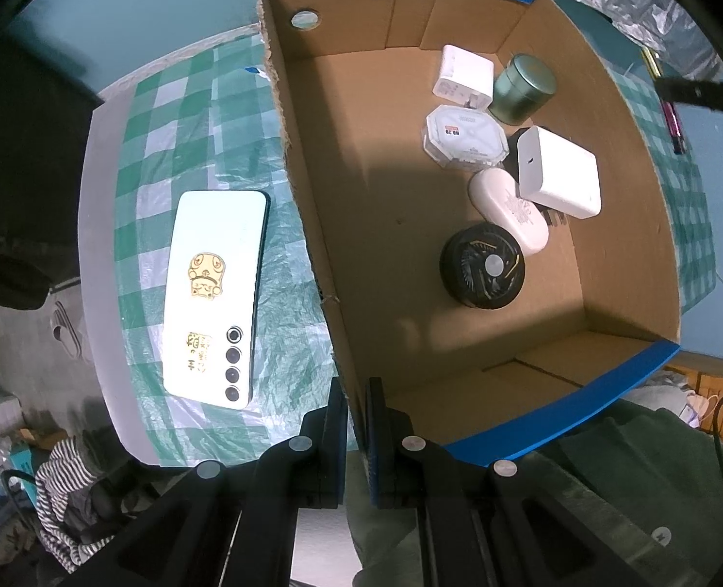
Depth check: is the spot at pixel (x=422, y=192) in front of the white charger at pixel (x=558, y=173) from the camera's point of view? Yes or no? no
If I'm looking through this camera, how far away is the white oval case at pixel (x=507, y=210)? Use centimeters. 18.5cm
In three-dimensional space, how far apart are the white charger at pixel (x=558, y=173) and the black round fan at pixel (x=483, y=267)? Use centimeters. 8.3cm
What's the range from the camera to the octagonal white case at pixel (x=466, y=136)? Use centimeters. 18.9cm
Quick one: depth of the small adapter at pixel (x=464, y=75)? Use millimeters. 183mm
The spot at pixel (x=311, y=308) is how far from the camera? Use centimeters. 20.3cm
